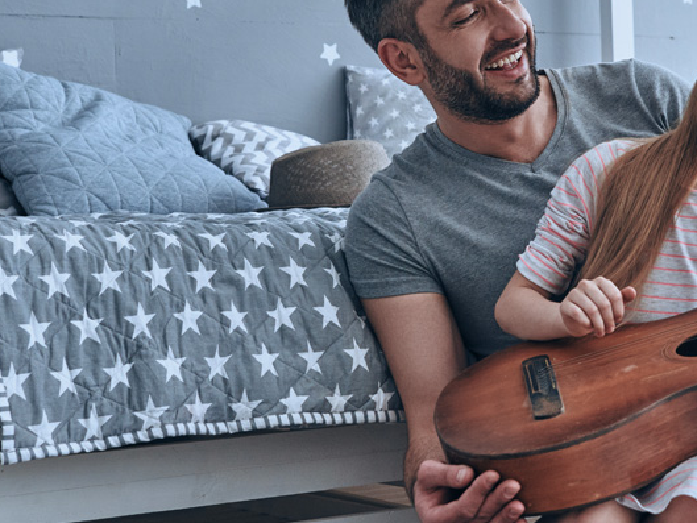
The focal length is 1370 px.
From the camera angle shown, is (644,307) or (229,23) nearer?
(644,307)

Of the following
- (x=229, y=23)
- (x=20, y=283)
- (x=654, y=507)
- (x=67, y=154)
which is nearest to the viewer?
(x=654, y=507)

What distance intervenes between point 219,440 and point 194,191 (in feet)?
2.74

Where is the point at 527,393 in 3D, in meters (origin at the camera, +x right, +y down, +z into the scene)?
(0.17, 0.13, 1.30)

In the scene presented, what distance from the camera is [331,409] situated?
1.57m

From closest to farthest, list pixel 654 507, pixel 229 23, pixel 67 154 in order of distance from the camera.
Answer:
pixel 654 507, pixel 67 154, pixel 229 23

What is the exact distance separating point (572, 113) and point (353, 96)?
1.20 metres

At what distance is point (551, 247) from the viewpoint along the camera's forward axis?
4.63ft

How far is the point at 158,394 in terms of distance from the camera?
5.00 feet

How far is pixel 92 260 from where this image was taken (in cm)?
156

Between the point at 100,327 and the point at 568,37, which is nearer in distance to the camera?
the point at 100,327

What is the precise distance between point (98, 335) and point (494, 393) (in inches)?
17.7

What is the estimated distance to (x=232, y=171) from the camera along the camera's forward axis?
253 cm

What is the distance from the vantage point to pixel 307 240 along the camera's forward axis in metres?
1.66

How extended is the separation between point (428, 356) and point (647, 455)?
1.17ft

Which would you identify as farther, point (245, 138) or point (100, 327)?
point (245, 138)

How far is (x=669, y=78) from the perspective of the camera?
1725 mm

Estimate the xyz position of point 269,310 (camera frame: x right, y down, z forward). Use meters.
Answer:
(-0.09, 0.05, 1.59)

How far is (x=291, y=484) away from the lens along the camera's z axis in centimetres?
166

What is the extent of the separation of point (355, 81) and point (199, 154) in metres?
0.40

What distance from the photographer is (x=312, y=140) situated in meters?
2.78

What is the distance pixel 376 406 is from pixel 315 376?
0.27 ft

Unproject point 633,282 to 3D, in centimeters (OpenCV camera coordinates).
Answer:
(28, 2, 136)
